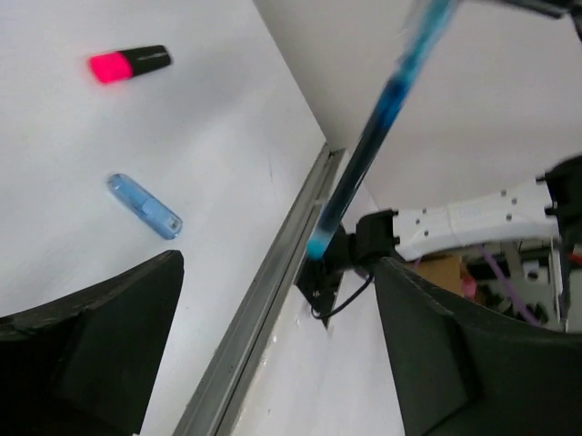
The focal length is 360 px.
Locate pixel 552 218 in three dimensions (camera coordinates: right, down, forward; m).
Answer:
(0.300, -0.003, 0.406)

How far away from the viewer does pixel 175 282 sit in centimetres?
14.3

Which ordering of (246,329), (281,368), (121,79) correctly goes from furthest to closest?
(281,368)
(246,329)
(121,79)

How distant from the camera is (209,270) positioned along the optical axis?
1.361ft

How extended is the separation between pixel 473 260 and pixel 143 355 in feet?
3.03

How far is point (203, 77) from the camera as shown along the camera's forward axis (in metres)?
0.47

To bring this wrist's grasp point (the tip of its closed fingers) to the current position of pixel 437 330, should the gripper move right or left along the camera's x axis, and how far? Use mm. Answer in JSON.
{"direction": "right", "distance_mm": 41}

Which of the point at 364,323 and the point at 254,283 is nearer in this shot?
the point at 254,283

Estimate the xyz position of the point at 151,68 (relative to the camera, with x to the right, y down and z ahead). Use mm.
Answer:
(-154, -169, 391)

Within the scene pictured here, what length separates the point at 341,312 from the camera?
2.130ft

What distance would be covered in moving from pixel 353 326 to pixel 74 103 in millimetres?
567

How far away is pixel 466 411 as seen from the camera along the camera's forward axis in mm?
72

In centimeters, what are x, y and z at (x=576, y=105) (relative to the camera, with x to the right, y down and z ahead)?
(49.3, -20.0, 61.2)

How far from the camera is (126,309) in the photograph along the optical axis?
10.2 cm

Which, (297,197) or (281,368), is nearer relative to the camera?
(281,368)

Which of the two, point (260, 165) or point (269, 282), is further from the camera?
point (260, 165)

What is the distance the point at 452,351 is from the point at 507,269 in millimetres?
961

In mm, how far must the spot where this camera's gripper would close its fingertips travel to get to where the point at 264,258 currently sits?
356

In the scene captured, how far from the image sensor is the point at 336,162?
0.78 m

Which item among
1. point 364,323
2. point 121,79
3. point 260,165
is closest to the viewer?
point 121,79

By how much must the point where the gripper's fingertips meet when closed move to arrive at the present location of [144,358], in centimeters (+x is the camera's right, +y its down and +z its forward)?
(-4.1, 2.7, -3.6)

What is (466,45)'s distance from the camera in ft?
1.99

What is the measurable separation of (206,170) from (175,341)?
204 mm

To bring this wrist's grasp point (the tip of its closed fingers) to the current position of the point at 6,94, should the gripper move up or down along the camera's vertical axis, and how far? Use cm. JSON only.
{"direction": "up", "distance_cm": 11.7}

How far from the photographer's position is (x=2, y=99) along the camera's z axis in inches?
10.84

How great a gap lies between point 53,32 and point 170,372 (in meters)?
0.34
